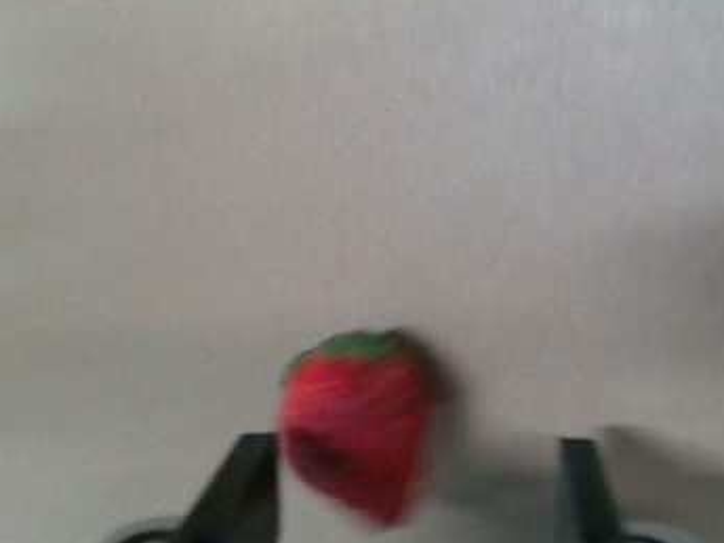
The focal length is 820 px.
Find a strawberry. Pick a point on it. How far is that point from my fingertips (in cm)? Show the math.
Where the fingertips would meet: at (421, 478), depth ≈ 16.4 cm
Strawberry: at (358, 394), depth ≈ 16.3 cm
Ahead = object depth − fingertip depth = 16.3 − 16.4 = -0.1 cm
Right of the fingertips ≈ -1.2 cm
Down from the fingertips ≈ -1.7 cm
Total distance = √(ahead² + right² + down²) = √((-0.1)² + (-1.2)² + (-1.7)²) = 2.1 cm
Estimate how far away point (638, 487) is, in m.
0.162
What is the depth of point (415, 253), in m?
0.181
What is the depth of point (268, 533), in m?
0.151
